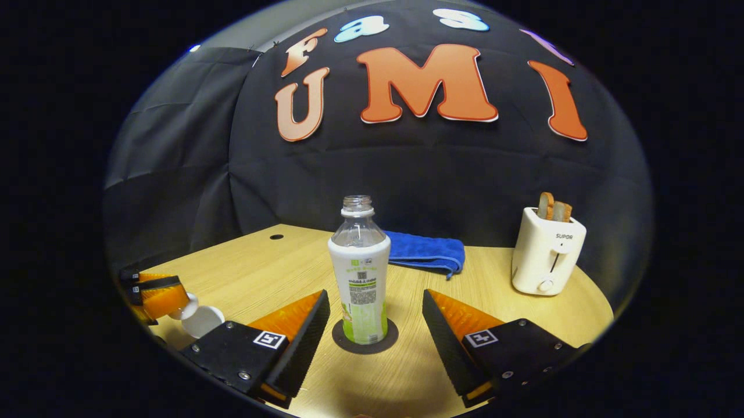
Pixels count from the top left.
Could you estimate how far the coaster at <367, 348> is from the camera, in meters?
0.186 meters
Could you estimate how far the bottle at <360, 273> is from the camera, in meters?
0.150 meters
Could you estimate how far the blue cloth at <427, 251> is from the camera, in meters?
0.404 meters
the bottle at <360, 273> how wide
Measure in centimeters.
4.7 centimeters
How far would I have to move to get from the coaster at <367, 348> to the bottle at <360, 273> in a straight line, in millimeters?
149 millimeters
